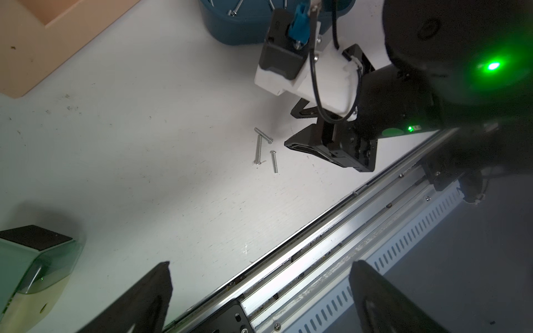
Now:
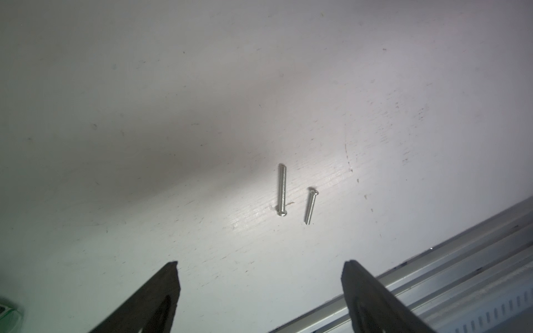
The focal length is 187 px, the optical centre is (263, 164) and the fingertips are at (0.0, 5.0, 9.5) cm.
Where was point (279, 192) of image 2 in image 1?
[257, 150]
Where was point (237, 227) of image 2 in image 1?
[232, 177]
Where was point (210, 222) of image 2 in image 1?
[215, 174]
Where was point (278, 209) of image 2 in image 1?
[256, 161]
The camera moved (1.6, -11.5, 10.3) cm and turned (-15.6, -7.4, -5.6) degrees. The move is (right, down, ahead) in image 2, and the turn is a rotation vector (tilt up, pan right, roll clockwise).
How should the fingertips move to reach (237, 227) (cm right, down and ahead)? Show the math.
Match in image 1: (232, 177)
Lens distortion: small
Corrected for the turn = (232, 177) rotated by (15.6, 7.4, 5.6) degrees = (258, 124)
Shift in y = 124 - 227 = -103 px
Pixels from centre = 124 - 164 = -40 px
Depth = (focal length · move down - pixels from centre · move ahead) / shift = (187 · (-11.5) - (-40) · 10.3) / (-103) = (-2150.5 - (-412)) / (-103) = -1738.5 / (-103) = 16.9 cm
Right of the camera ≈ -2.4 cm
Down from the camera ≈ 5.3 cm
From the fingertips = (right, down, depth) - fingertips = (-2.4, 5.3, 16.9) - (0.0, 5.0, 9.5) = (-2.4, 0.3, 7.4) cm
Between the fingers? no
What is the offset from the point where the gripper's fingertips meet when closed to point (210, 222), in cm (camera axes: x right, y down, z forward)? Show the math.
Match in image 1: (215, 174)
Lens distortion: small
Corrected for the turn = (215, 174) rotated by (15.6, 7.4, 5.6) degrees = (241, 119)
Shift in y = 119 - 222 = -103 px
Pixels from centre = 119 - 164 = -45 px
Depth = (focal length · move down - pixels from centre · move ahead) / shift = (187 · (-11.5) - (-45) · 10.3) / (-103) = (-2150.5 - (-463.5)) / (-103) = -1687 / (-103) = 16.4 cm
Right of the camera ≈ -4.7 cm
Down from the camera ≈ 4.8 cm
From the fingertips = (right, down, depth) - fingertips = (-4.7, 4.8, 16.4) - (0.0, 5.0, 9.5) = (-4.7, -0.2, 6.9) cm
Between the fingers? no
